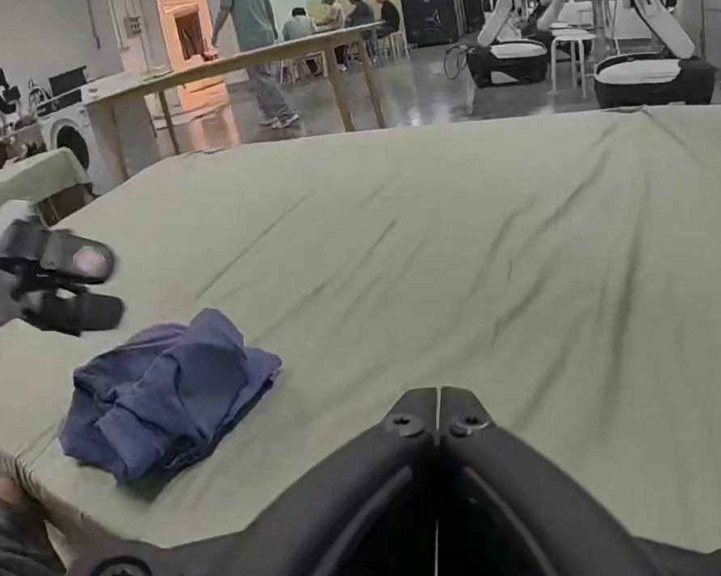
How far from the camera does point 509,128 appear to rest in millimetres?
1031

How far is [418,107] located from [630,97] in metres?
1.92

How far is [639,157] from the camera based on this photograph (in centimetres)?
70.5

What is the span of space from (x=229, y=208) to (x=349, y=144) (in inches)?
16.45

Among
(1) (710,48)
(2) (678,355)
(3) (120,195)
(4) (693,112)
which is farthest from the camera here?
(1) (710,48)

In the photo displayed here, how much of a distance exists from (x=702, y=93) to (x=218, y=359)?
8.686ft

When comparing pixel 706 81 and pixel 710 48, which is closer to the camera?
pixel 706 81

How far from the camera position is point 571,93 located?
9.664 ft

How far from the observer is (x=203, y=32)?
22.275 ft

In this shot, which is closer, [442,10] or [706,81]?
[706,81]

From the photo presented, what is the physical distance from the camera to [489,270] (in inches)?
21.08

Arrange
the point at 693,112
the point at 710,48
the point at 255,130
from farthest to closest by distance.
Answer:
the point at 255,130, the point at 710,48, the point at 693,112

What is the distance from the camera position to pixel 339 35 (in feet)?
6.21

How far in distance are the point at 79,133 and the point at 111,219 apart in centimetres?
205.1

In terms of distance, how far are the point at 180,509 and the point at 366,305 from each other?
0.30m

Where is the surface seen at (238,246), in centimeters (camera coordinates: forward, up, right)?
(75.6, 6.4, -20.5)

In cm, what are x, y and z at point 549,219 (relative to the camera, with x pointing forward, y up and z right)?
(59.9, 9.1, 26.4)

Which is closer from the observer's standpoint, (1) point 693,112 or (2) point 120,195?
(1) point 693,112

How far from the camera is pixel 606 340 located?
15.34 inches

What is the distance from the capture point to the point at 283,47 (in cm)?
190.9

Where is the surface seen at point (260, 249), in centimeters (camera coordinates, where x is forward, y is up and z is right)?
(72.2, 5.7, -16.0)

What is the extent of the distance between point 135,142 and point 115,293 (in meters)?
2.56

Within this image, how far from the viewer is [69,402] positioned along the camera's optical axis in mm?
490
